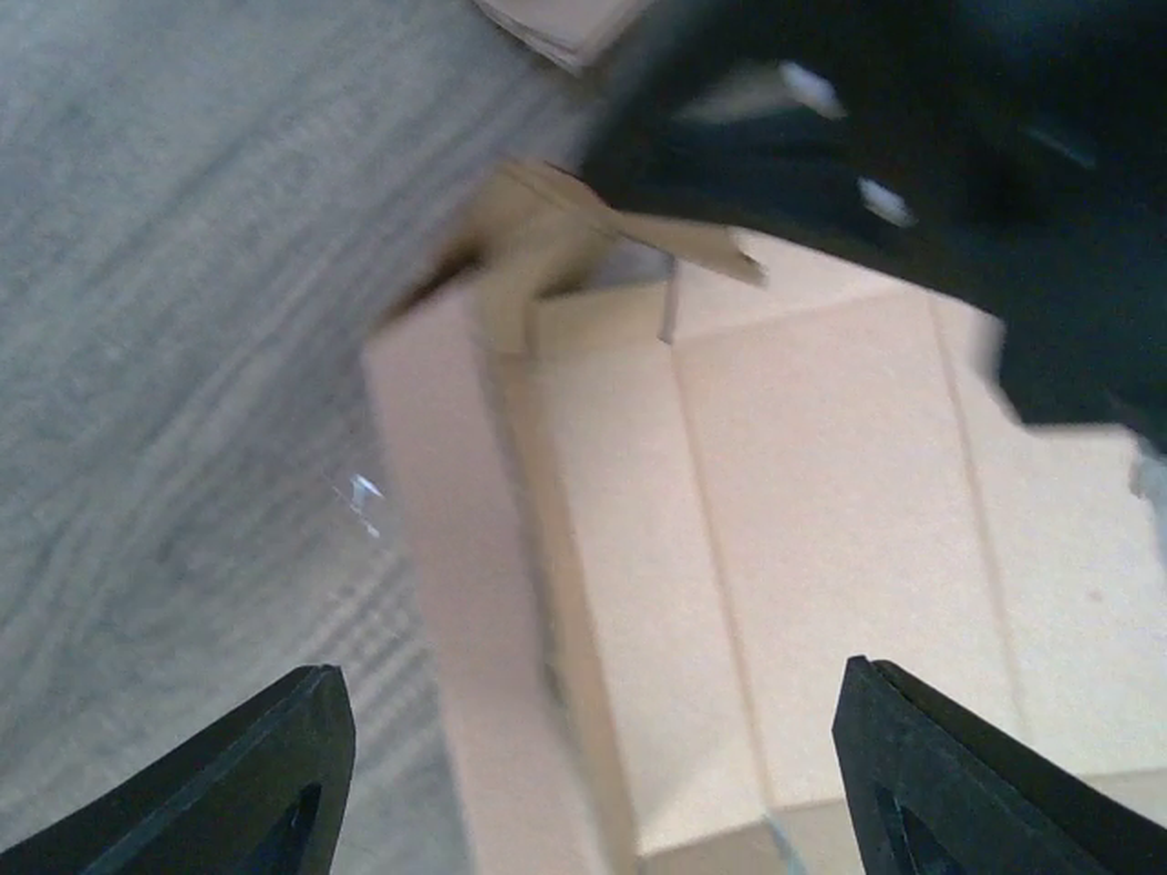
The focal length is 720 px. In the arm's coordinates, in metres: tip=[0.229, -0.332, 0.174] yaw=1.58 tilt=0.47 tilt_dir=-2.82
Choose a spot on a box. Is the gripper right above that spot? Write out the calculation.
Box: at (690, 491)
Going straight down, the gripper lands at: (667, 546)
Offset right in the image ~ 0.008 m
Offset up in the image ~ 0.020 m
Image right, in the arm's axes = (cos(yaw), sin(yaw)) = (cos(1.58), sin(1.58)) = (-0.009, 1.000)
Image up, in the arm's axes = (-sin(yaw), cos(yaw)) = (-1.000, -0.009)
Move = offset right * image right + offset up * image up = 0.008 * (-0.009, 1.000) + 0.020 * (-1.000, -0.009) = (-0.020, 0.008) m
Goal = tip + move = (0.229, -0.332) + (-0.020, 0.008) = (0.209, -0.324) m
Distance to move = sqrt((-0.020)**2 + 0.008**2) = 0.022 m
Lined up (within 0.02 m)? 0.022 >= 0.02, so no
